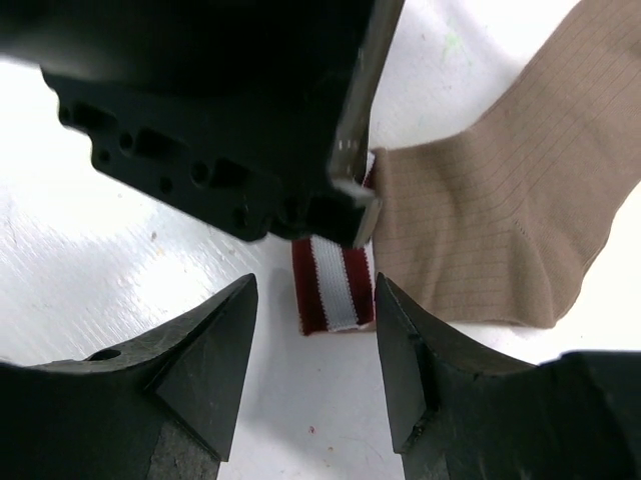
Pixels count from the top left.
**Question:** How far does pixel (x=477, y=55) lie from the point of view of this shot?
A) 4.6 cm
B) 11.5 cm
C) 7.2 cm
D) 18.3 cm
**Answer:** D

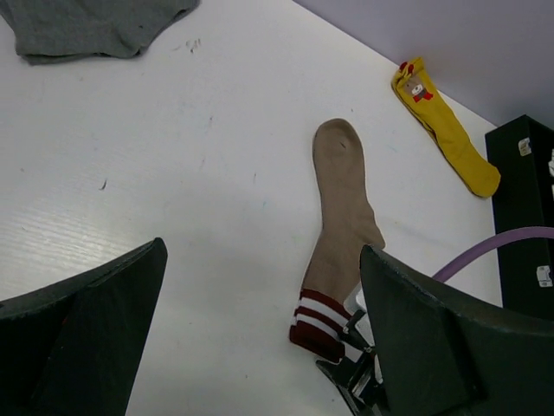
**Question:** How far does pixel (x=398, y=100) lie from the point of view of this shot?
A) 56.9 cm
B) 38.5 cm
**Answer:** A

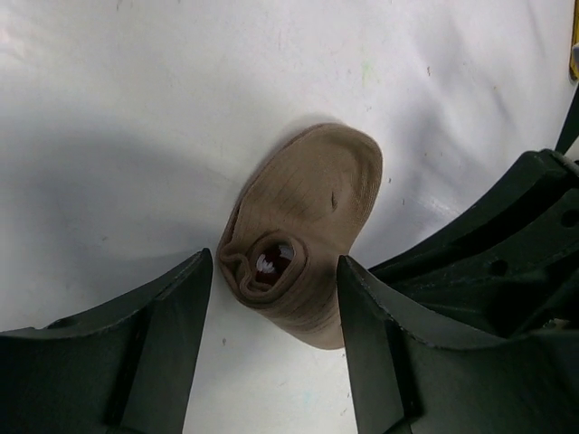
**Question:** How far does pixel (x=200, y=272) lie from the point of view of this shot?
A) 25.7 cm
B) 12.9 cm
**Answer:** B

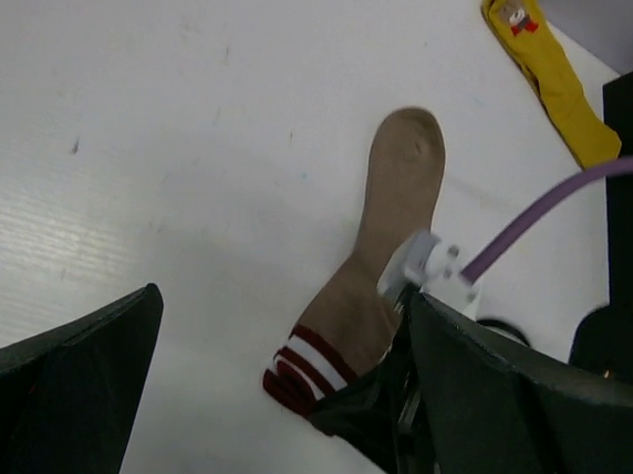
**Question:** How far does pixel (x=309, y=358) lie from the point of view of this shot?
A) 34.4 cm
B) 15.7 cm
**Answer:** A

